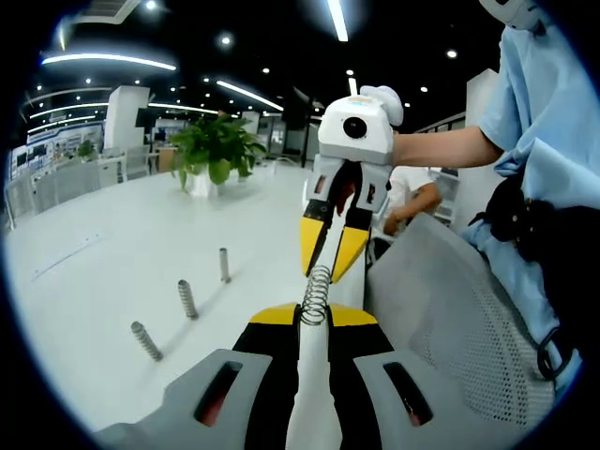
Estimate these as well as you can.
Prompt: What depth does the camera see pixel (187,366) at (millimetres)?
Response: 136

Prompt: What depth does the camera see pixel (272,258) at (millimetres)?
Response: 372

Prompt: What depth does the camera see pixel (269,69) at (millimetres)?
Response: 3447

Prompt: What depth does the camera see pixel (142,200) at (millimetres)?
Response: 530

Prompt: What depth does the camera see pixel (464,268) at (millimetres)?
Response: 178

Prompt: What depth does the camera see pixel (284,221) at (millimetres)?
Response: 551

